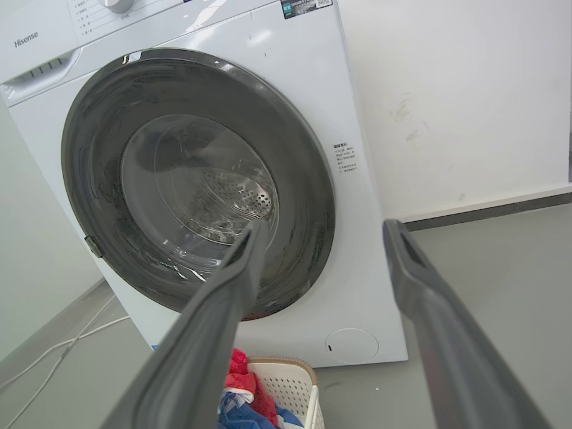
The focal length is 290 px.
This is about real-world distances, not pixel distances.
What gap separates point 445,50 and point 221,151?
0.771 meters

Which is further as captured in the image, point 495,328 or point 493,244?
point 493,244

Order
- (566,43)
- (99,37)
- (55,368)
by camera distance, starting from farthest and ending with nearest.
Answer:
(55,368), (566,43), (99,37)

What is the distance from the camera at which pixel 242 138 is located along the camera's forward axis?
484 millimetres

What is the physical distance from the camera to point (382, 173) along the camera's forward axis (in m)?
1.031

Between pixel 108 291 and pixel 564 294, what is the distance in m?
1.738

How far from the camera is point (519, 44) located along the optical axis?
0.777m

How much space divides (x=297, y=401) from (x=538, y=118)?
1067 millimetres

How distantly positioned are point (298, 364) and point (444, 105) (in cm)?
86.8

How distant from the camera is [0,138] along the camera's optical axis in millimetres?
1184

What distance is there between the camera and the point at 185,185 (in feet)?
1.912

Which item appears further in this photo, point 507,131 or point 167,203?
point 507,131

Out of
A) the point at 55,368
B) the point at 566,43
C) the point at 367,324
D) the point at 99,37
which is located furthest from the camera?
the point at 55,368

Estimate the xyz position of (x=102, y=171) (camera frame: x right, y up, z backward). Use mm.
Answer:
(-319, 75, -548)

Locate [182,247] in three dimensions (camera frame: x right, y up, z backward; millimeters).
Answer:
(-215, -69, -646)

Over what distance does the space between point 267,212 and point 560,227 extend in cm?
95.6

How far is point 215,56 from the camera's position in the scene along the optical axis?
1.428 ft

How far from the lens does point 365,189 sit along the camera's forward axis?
0.466 metres

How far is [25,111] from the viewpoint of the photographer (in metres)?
0.549

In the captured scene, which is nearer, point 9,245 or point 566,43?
point 566,43

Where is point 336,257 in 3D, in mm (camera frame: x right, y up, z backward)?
(91, -78, -534)

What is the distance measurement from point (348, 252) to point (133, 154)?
419 mm

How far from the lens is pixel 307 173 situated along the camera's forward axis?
43.3 centimetres
